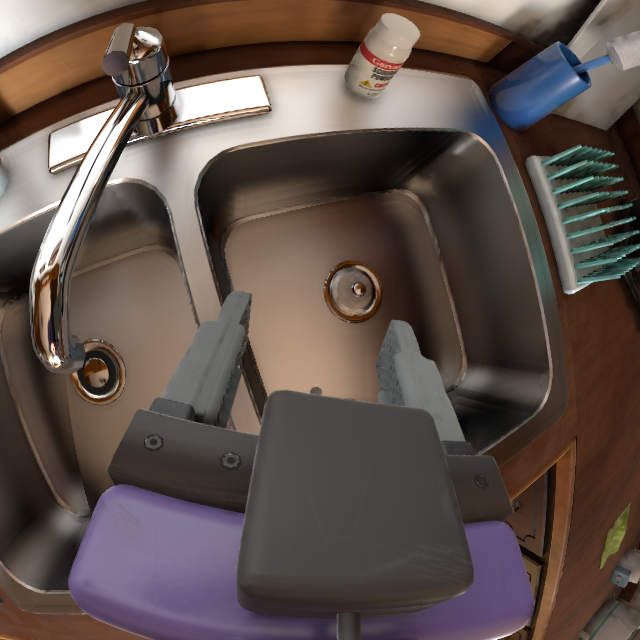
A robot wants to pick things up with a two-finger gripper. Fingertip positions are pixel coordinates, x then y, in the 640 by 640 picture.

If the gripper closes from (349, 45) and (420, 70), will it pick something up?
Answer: Yes

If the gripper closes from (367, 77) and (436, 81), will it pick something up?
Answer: No

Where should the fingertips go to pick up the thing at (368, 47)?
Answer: [[356, 31], [415, 65]]

